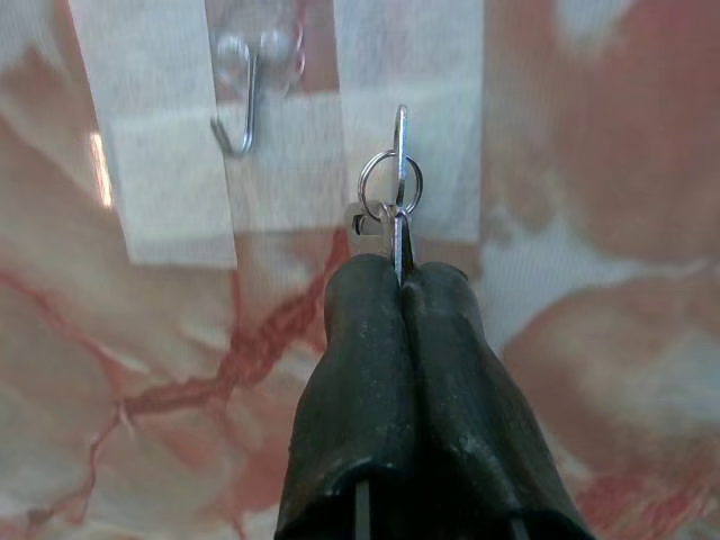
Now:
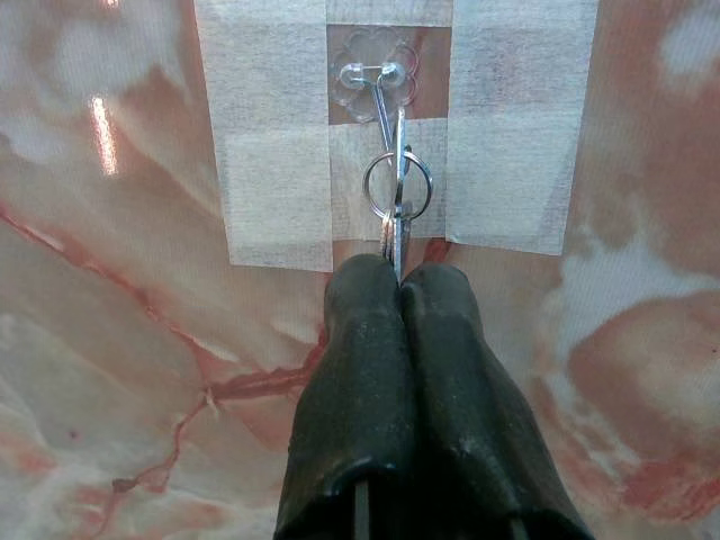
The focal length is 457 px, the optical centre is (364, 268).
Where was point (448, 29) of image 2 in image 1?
out of view
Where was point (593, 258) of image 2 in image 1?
[513, 244]
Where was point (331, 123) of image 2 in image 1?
[218, 103]
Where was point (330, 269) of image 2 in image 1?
[233, 265]
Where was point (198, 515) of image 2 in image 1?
out of view
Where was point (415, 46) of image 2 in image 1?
[298, 15]
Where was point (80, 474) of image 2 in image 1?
out of view
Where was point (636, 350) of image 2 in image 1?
[572, 348]
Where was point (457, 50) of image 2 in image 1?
[341, 17]
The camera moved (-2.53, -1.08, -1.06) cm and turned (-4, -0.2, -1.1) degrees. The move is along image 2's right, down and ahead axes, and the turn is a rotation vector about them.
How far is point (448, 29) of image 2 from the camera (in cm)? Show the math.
Match in image 1: out of view, so can't triangulate
Depth by eye ≈ 10.4 cm
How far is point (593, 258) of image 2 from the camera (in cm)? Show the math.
Match in image 1: (513, 244)
Lens distortion: small
Without the rotation = (513, 244) rotated by (4, 0.2, 1.1) degrees = (516, 215)
Shift in x = 516 - 593 = -77 px
Pixels from centre = 516 - 364 = 152 px
Depth = (focal length × move right - pixels from centre × move ahead) / shift = (457 × (-2.53) - 152 × (-1.06)) / (-77) = (-1156.21 - (-161.12)) / (-77) = -995.09 / (-77) = 12.9 cm
